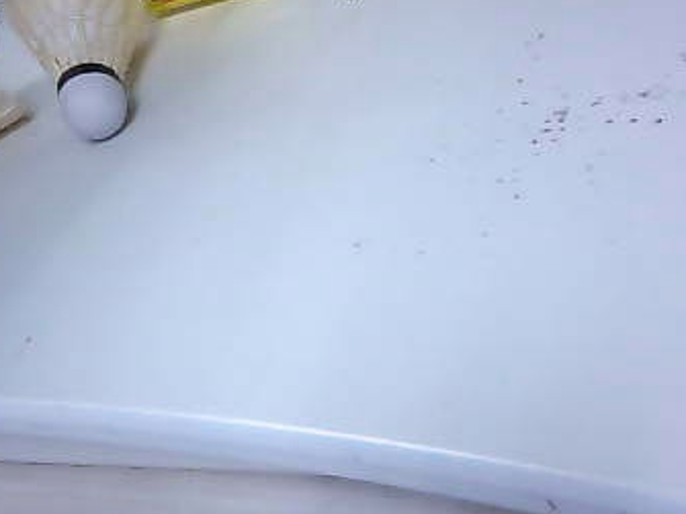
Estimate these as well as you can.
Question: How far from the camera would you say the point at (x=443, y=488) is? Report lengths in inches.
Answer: approximately 8.1 in

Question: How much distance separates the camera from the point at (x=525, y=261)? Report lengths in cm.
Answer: approximately 23.3 cm

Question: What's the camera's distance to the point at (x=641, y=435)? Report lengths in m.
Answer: approximately 0.185 m

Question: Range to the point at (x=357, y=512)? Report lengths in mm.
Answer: approximately 267 mm

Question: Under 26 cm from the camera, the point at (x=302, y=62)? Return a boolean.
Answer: false

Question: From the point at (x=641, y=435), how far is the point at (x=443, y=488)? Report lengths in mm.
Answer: approximately 45 mm

